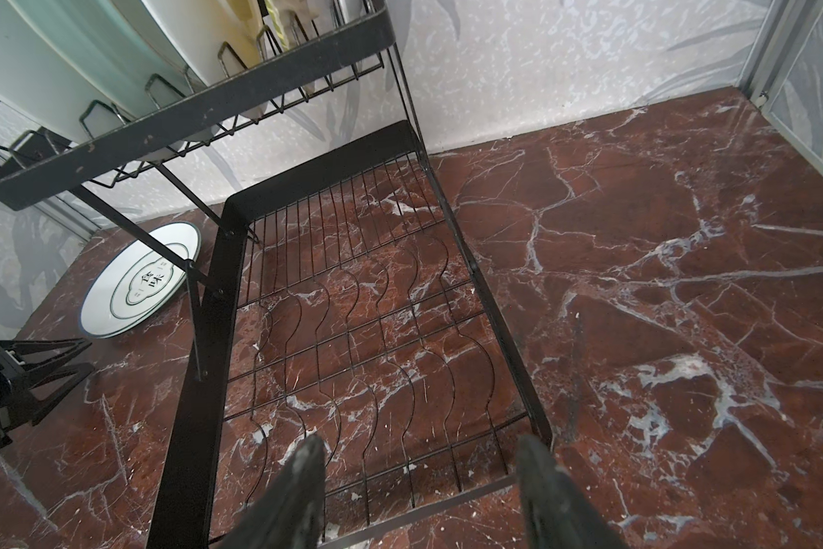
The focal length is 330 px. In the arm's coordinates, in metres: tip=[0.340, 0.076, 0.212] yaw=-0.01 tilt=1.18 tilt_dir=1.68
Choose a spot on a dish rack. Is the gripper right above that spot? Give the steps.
Dish rack: at (351, 327)
Spot straight below the gripper: (499, 519)
Error right in the image ≈ -0.141 m
Error up in the image ≈ 0.166 m
Image right, in the arm's axes = (cos(yaw), sin(yaw)) = (cos(-0.01), sin(-0.01)) = (1.000, -0.010)
Image up, in the arm's axes = (-sin(yaw), cos(yaw)) = (0.010, 1.000)
Move = error right × image right + error up × image up = -0.141 × (1.000, -0.010) + 0.166 × (0.010, 1.000) = (-0.139, 0.167) m
New position = tip + move = (0.340, 0.076) + (-0.139, 0.167) = (0.201, 0.243) m
Length of the move = √((-0.139)² + 0.167²) = 0.217 m
Lined up (within 0.02 m)? 0.217 ≥ 0.02, so no
